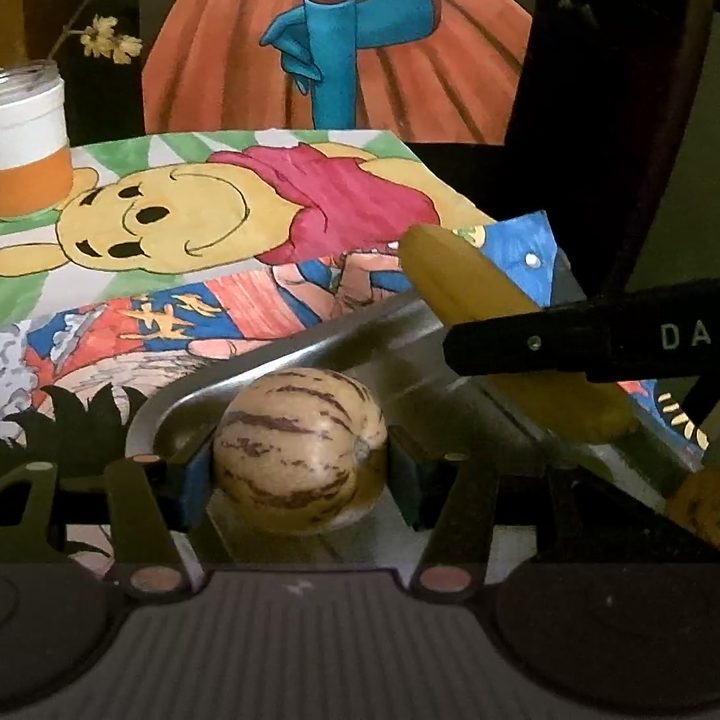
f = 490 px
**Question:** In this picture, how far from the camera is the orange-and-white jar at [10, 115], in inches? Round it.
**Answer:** Approximately 11 inches.

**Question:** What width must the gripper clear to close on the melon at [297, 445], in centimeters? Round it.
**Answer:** It's about 5 centimeters across.

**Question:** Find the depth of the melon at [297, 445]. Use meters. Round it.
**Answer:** 0.12 meters.

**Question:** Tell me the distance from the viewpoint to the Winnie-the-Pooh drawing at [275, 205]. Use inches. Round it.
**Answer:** Maybe 14 inches.

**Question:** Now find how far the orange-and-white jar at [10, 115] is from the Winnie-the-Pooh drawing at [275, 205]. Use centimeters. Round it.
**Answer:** I get 20 centimeters.

